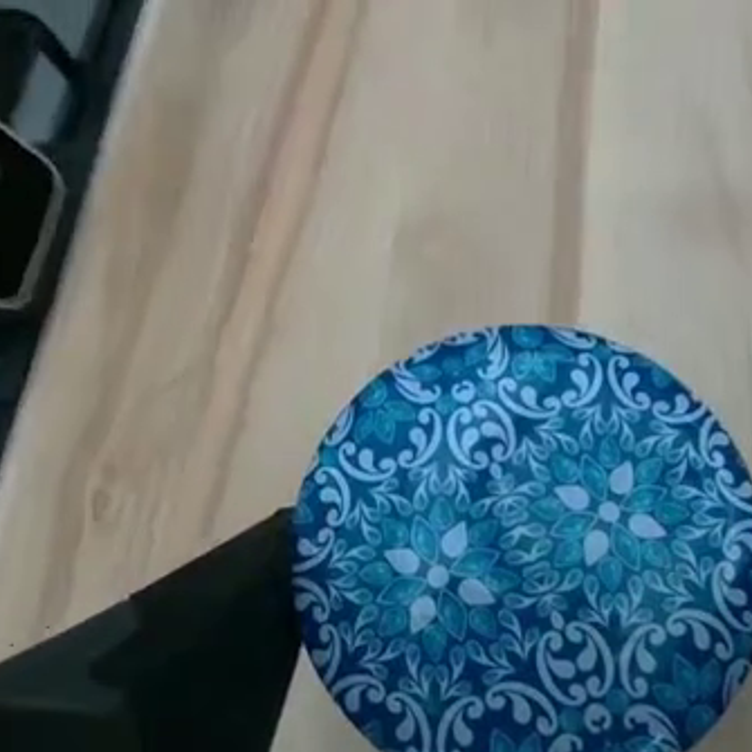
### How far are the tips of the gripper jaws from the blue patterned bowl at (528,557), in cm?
1.7 centimeters.

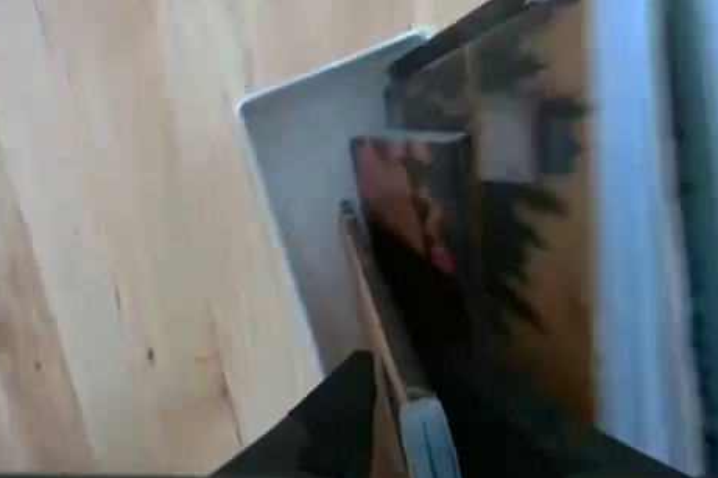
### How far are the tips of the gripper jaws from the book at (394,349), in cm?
0.6 centimeters.

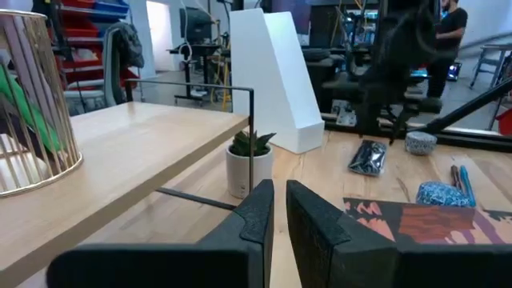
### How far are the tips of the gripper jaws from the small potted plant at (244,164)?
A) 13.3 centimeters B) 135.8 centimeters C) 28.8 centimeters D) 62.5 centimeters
C)

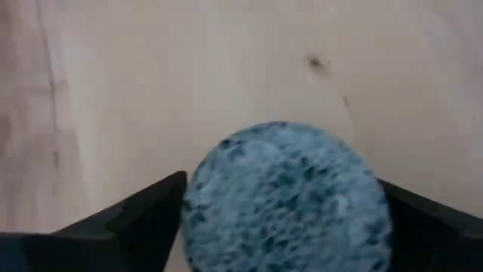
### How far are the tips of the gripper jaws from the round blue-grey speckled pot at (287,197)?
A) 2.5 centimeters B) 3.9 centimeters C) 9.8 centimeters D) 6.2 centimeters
B)

